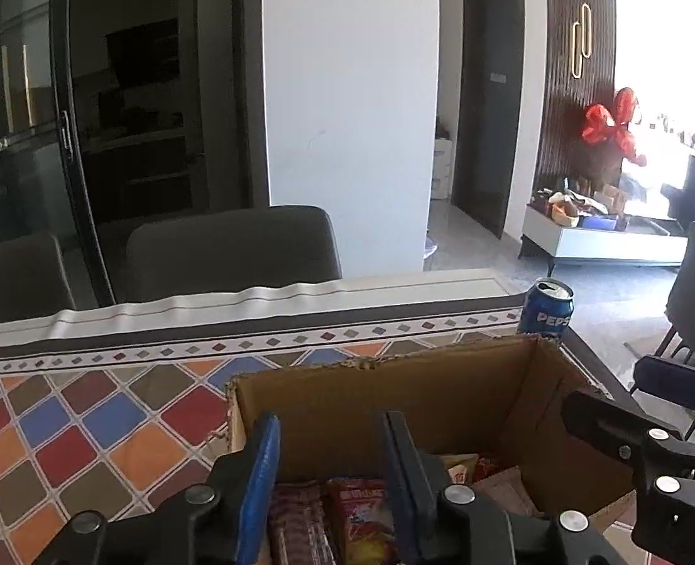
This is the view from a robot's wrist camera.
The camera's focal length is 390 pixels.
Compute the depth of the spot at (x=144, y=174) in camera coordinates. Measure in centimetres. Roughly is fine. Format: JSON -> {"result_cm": 285}
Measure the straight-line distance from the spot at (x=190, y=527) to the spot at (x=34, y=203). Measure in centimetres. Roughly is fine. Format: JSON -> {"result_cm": 171}
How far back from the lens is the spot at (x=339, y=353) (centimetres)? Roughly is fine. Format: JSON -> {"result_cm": 48}
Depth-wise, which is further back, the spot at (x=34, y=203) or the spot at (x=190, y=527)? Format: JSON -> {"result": "spot at (x=34, y=203)"}
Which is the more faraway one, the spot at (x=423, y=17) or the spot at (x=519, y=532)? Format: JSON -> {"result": "spot at (x=423, y=17)"}
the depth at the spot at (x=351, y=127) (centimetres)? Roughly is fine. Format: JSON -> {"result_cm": 124}
